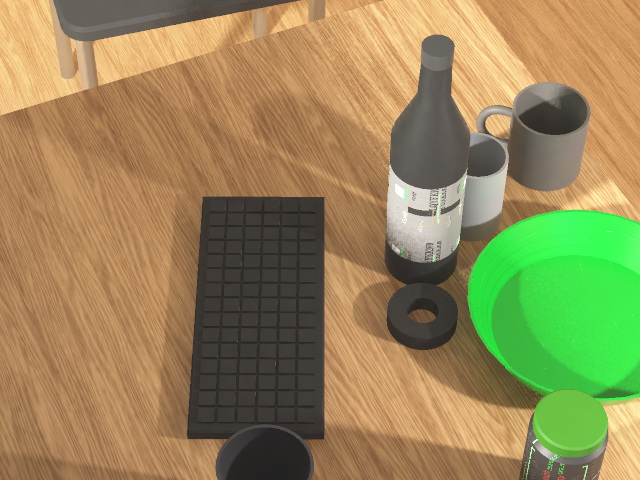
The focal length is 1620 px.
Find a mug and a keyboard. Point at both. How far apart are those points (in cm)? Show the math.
Mug: at (537, 150), depth ~ 170.6 cm
Keyboard: at (259, 317), depth ~ 162.0 cm
Gap in the image plane ~ 33.7 cm
Depth gap = 170.6 - 162.0 = 8.6 cm
Distance = sqrt(gap in the image plane**2 + depth gap**2) = sqrt(33.7**2 + 8.6**2) = 34.8 cm
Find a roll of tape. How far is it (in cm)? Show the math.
Position in the image: (417, 330)
Opposite edges: (387, 316), (457, 316)
Apparent size = 457 - 387 = 70 px
Real size ~ 7.0 cm
Depth = focal length * real size / apparent size = 1620 * 7.0 / 70 = 162.0 cm
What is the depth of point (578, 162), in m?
1.741
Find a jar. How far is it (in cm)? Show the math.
Position in the image: (565, 438)
Opposite edges: (528, 431), (606, 445)
Apparent size = sqrt((606 - 528)**2 + (445 - 431)**2) = 79 px
Real size ~ 6.8 cm
Depth = focal length * real size / apparent size = 1620 * 6.8 / 79 = 139.4 cm
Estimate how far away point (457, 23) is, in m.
1.924
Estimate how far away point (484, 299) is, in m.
1.629
